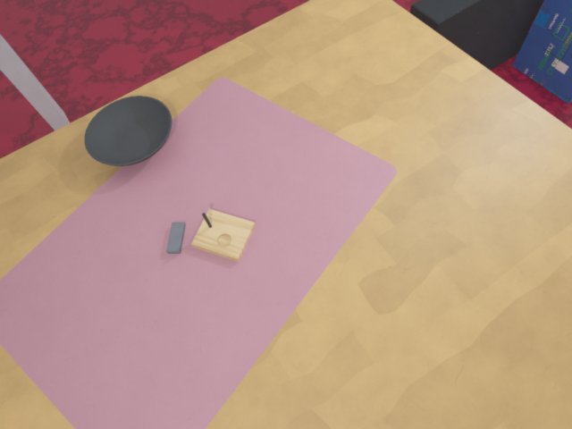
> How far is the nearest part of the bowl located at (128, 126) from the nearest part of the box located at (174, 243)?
approximately 13 centimetres
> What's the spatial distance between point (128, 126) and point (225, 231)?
approximately 32 centimetres
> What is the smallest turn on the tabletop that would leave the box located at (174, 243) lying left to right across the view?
approximately 88°
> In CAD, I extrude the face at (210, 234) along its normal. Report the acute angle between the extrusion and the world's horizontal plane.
approximately 90°
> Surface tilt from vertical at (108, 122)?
approximately 47°
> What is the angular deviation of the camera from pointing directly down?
approximately 29°
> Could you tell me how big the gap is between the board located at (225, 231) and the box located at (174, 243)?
approximately 2 centimetres
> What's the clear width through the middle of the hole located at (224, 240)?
approximately 2 centimetres
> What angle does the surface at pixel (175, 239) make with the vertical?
approximately 89°
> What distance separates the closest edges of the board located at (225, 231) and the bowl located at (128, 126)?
approximately 15 centimetres
